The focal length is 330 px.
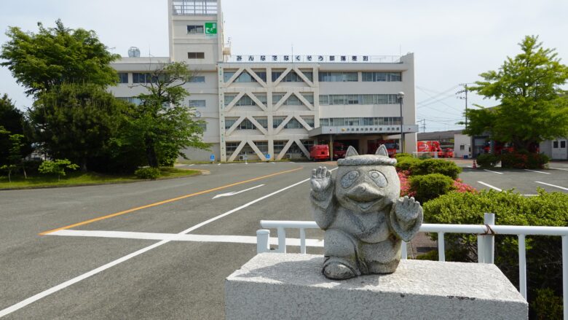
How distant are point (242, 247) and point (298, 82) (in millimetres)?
46266

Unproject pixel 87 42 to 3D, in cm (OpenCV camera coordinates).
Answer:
(-1695, -1009, 2811)

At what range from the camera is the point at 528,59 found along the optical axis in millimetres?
25312

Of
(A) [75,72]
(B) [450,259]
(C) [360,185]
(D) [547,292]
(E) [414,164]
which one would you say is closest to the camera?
(C) [360,185]

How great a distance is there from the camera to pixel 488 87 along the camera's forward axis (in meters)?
25.9

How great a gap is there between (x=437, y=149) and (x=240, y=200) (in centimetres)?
4490

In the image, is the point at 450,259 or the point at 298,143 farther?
the point at 298,143

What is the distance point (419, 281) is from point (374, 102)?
51.3 metres

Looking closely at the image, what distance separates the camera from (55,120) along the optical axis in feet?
72.7

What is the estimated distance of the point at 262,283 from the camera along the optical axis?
7.98 feet

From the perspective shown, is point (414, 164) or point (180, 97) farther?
point (180, 97)

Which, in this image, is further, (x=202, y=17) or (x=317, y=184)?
(x=202, y=17)

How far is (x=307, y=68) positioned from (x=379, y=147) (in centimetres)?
4950

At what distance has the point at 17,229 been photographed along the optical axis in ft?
28.7

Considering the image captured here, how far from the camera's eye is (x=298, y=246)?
21.7 feet

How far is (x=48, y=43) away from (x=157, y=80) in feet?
26.5

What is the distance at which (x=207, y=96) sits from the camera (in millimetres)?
49406

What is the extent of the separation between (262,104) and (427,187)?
43240 mm

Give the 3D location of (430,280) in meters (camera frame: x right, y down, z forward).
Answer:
(1.08, 0.89, 2.41)

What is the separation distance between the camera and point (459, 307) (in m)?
2.12

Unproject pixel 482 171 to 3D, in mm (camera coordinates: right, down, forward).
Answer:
(14017, 823, 23078)

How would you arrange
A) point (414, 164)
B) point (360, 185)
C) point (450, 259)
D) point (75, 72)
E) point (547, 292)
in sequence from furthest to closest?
point (75, 72) > point (414, 164) > point (450, 259) > point (547, 292) > point (360, 185)

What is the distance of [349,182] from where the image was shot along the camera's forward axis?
8.49 feet
